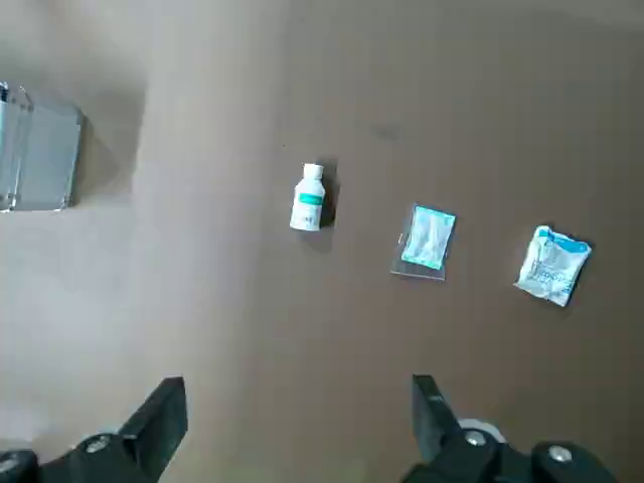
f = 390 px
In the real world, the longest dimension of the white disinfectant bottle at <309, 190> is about 9.8 cm.
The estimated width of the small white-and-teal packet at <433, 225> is 6.3 cm.
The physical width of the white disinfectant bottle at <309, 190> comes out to 4.2 cm.
